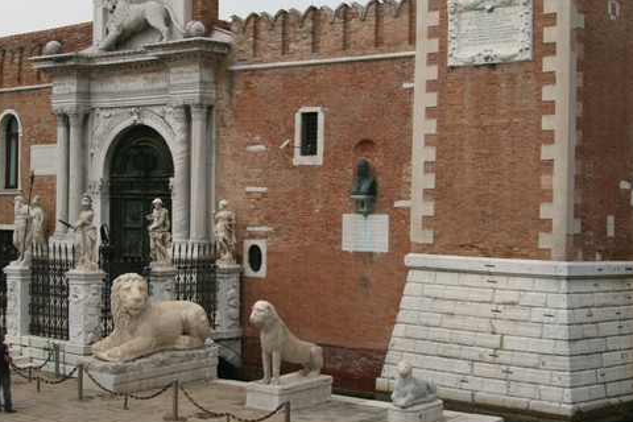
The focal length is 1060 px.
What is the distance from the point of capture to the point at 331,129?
1906 cm

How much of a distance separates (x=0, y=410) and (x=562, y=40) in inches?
375

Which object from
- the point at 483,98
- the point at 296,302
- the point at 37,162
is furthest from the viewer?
the point at 37,162

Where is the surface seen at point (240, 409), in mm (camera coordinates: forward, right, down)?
(14630, -1044, 2720)

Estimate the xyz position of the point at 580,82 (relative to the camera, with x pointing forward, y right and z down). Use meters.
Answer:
(15.69, 3.89, -1.90)

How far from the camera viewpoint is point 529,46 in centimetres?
1576

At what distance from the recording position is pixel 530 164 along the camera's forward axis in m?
15.8

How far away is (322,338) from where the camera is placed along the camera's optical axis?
19109mm

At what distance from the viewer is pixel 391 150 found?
1821cm

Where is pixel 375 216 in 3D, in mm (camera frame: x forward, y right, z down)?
(18373, 1011, 100)

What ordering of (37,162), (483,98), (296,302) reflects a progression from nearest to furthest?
(483,98)
(296,302)
(37,162)

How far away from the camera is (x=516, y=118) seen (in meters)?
15.9

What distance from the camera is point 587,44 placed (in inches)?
625

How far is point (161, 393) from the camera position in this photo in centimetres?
1539

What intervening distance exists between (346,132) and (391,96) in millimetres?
1127

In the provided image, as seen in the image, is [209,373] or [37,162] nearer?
[209,373]

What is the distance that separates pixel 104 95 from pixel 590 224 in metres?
10.9

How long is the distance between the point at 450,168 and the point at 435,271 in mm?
1625

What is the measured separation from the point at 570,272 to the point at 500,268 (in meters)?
1.04

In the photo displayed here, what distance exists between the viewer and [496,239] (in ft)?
52.8

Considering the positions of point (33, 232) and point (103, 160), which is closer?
point (33, 232)

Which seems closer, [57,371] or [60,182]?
[57,371]

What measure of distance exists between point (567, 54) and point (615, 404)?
5.09m
